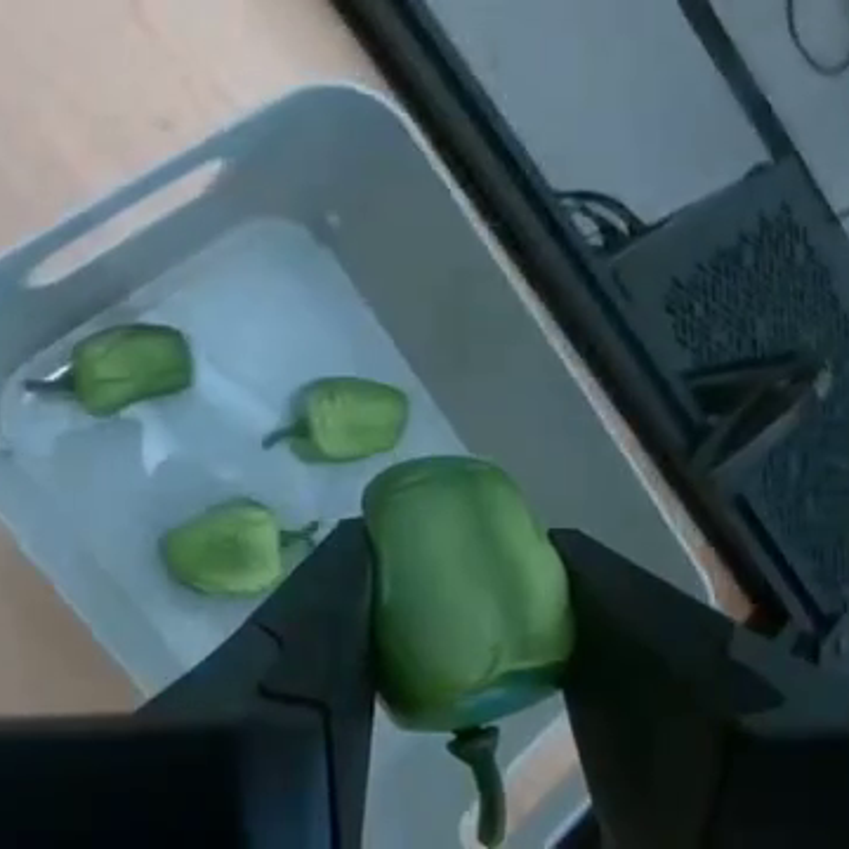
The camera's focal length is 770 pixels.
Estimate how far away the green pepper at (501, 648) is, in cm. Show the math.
Physical size ≈ 2.4 cm
Endpoints: (377, 658), (572, 643)
Apparent size = sqrt((572 - 377)^2 + (658 - 643)^2) = 196 px
Depth = focal length * physical size / apparent size = 770 * 2.4 / 196 = 9.4 cm
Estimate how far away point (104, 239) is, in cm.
24.4
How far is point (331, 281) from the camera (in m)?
0.27
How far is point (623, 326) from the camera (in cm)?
29.0
